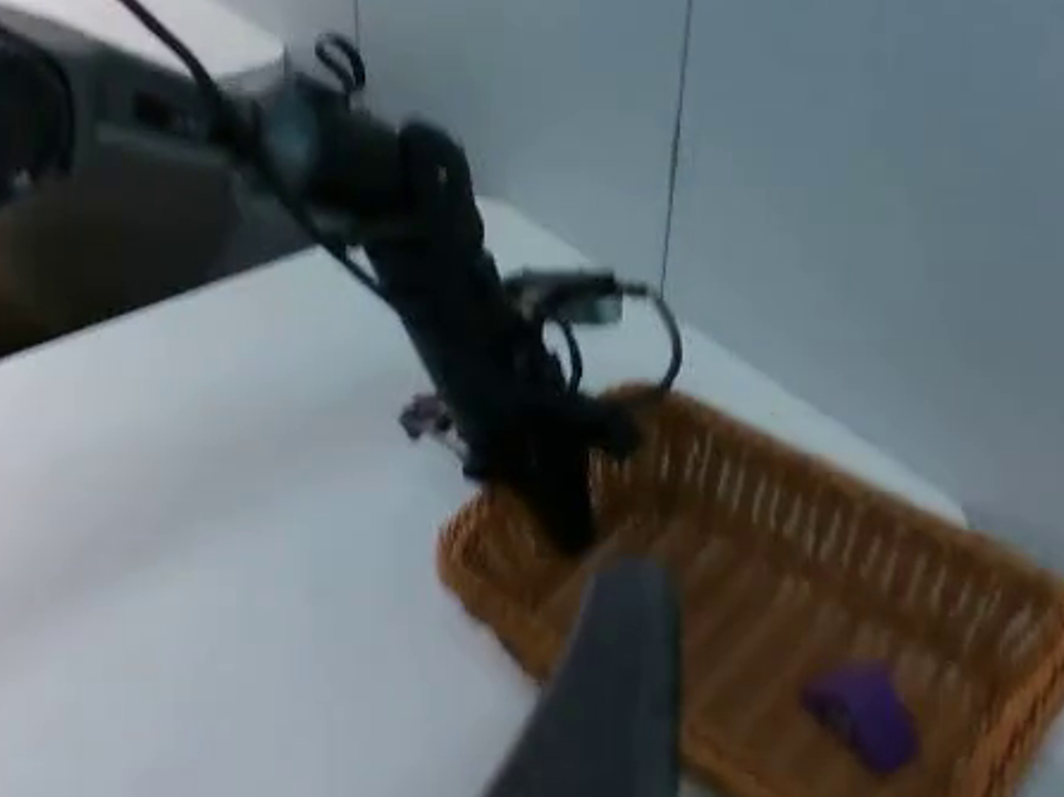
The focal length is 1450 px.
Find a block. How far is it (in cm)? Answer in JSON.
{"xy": [860, 712], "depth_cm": 72.0}
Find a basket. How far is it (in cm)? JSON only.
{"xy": [962, 609], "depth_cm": 77.7}
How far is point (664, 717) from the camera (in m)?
0.090
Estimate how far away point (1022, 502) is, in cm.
88.6
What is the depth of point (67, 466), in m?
0.896
